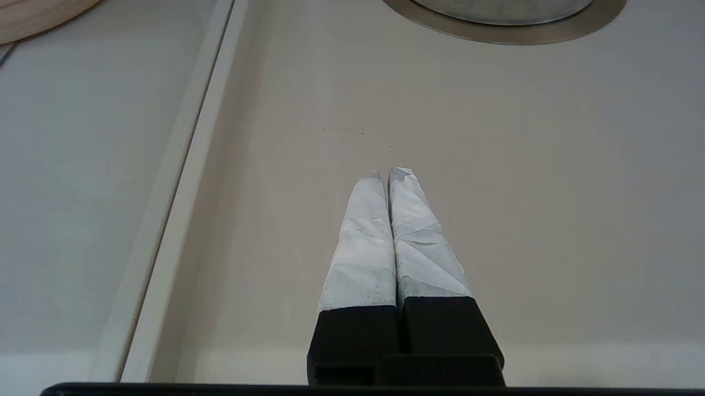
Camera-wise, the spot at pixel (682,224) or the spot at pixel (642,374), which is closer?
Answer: The spot at pixel (642,374)
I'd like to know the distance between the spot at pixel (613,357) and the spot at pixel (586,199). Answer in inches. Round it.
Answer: Around 4 inches
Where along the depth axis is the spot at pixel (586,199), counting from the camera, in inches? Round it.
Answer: Around 11 inches
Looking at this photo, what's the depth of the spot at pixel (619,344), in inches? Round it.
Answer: Around 9 inches
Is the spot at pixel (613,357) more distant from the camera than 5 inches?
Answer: Yes
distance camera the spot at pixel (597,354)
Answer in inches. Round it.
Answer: Around 9 inches
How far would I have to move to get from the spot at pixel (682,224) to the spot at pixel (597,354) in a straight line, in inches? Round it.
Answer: Around 5 inches
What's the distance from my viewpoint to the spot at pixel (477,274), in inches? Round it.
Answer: Around 10 inches
